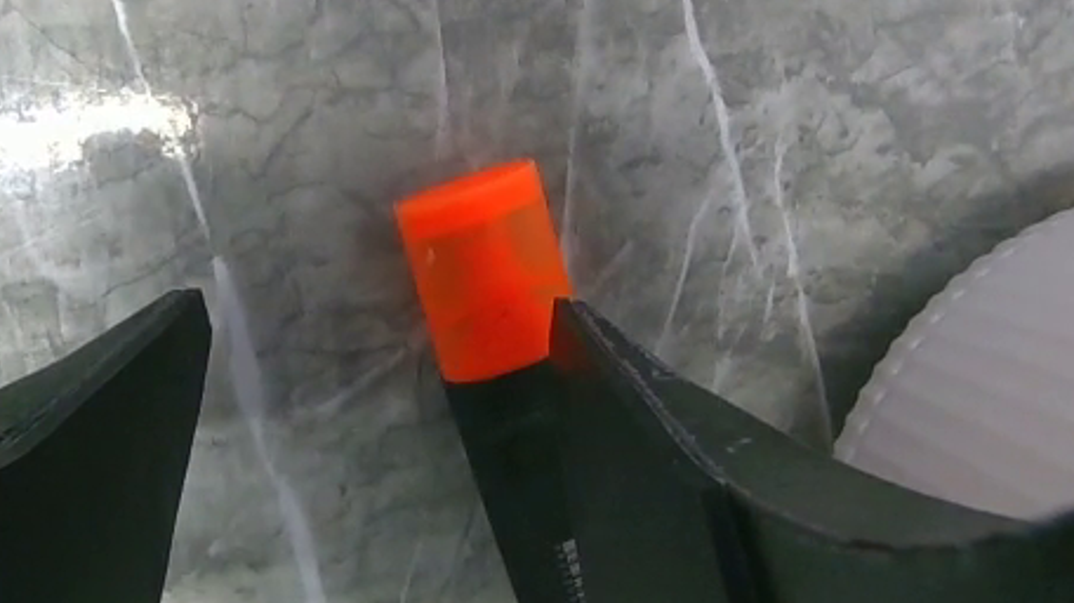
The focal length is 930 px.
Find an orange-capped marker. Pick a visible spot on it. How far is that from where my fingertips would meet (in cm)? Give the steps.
Where the fingertips would meet: at (377, 315), depth ≈ 14.9 cm
Orange-capped marker: at (476, 234), depth ≈ 15.6 cm
Ahead = object depth - fingertip depth = 15.6 - 14.9 = 0.7 cm
Right of the fingertips ≈ 1.7 cm
Down from the fingertips ≈ -1.3 cm
Distance = √(ahead² + right² + down²) = √(0.7² + 1.7² + (-1.3)²) = 2.3 cm
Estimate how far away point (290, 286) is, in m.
0.167
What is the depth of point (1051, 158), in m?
0.188
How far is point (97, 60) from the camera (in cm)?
15.6
